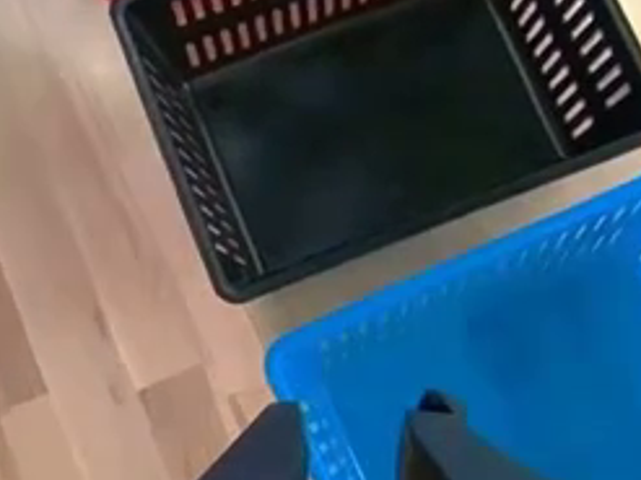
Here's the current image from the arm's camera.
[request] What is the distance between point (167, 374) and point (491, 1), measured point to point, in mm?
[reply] around 247 mm
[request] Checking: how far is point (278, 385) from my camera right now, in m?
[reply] around 0.243 m
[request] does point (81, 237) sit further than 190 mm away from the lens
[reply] yep
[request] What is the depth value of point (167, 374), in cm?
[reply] around 44.9 cm
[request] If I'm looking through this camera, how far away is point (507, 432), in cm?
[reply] around 30.2 cm
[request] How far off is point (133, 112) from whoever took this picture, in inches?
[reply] around 19.1 in
